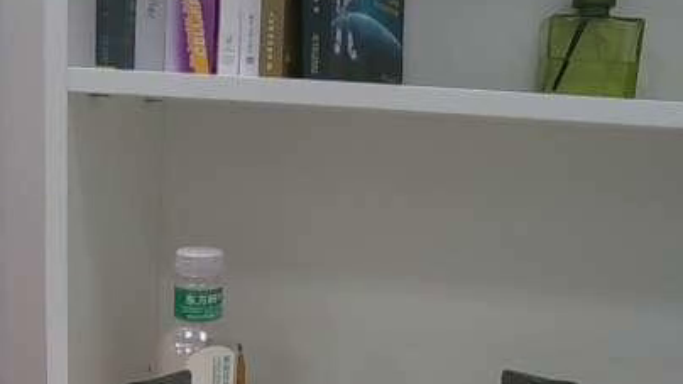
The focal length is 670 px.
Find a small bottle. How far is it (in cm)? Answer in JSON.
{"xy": [602, 65], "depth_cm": 63.0}
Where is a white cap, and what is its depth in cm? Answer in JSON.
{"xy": [196, 263], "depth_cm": 51.8}
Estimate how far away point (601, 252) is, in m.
0.70
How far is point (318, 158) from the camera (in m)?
0.71
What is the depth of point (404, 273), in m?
0.72
